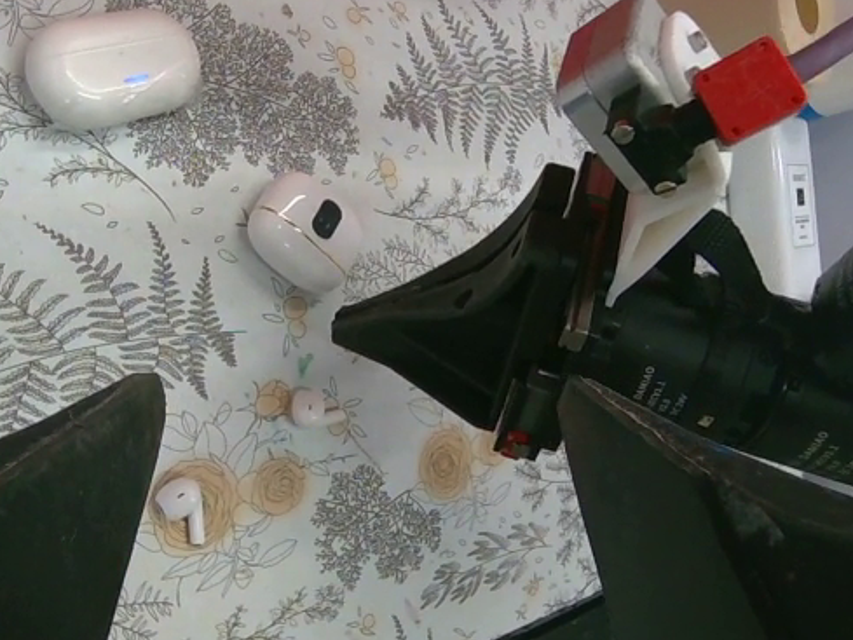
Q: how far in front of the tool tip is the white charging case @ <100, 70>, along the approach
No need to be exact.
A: 144 mm
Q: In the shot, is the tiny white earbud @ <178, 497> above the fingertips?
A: no
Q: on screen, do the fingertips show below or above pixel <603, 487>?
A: above
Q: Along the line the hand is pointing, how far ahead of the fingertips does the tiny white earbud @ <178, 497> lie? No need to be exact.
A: 35 mm
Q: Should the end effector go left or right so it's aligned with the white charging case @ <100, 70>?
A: left
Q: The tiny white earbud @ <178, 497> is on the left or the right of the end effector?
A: left
